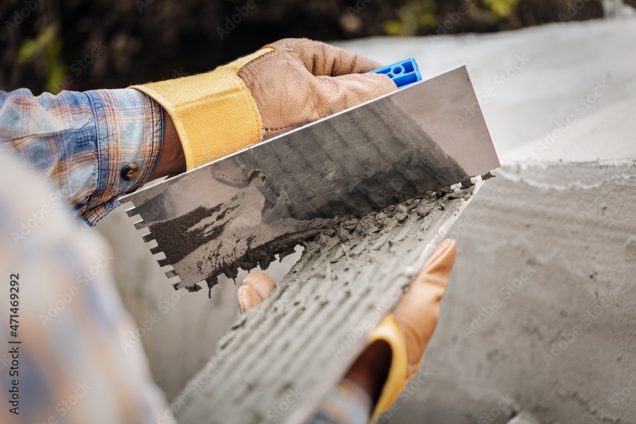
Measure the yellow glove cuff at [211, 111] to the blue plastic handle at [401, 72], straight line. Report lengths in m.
0.167 m

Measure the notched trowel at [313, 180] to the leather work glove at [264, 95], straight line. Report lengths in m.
0.084 m

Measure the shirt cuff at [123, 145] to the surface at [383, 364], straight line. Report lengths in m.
0.260 m

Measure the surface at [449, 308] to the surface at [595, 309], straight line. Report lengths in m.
0.160 m

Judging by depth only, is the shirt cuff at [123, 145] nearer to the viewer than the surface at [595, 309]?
Yep

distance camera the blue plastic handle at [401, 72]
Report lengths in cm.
54.0 cm

